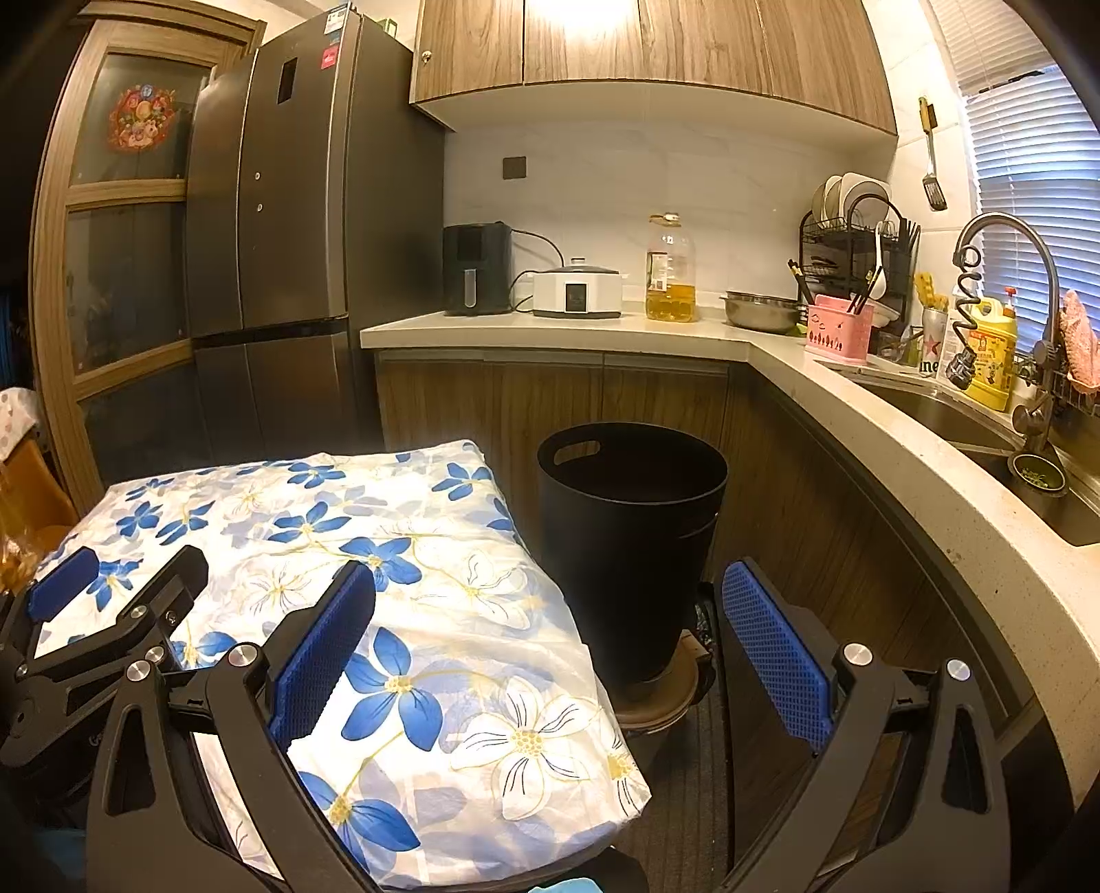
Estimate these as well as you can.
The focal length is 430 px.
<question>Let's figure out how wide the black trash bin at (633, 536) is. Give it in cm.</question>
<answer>18.5 centimeters</answer>
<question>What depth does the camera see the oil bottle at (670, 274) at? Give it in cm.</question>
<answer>115.5 centimeters</answer>
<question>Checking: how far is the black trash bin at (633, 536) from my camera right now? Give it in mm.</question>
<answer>396 millimeters</answer>
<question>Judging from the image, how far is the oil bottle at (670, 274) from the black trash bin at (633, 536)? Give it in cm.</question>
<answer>101.2 centimeters</answer>
